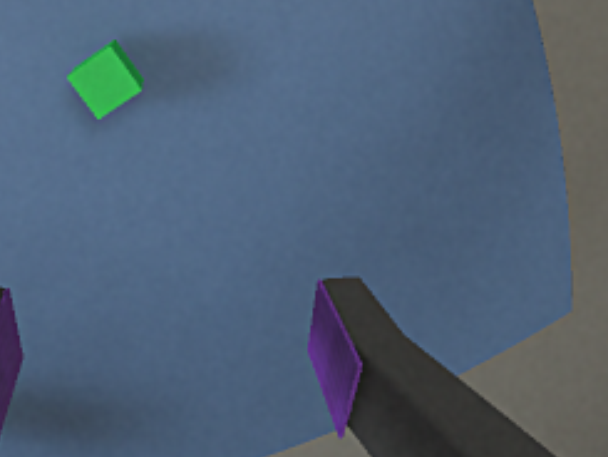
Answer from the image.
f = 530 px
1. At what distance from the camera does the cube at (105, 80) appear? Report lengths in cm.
Its depth is about 27.7 cm.
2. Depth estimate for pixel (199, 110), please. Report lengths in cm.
The camera is 33.1 cm from pixel (199, 110).
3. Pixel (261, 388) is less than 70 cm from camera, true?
yes
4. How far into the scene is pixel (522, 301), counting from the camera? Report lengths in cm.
Somewhere near 48.8 cm.
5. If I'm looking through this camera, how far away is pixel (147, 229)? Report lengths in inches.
The depth is 14.2 in.
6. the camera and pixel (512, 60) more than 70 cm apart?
no
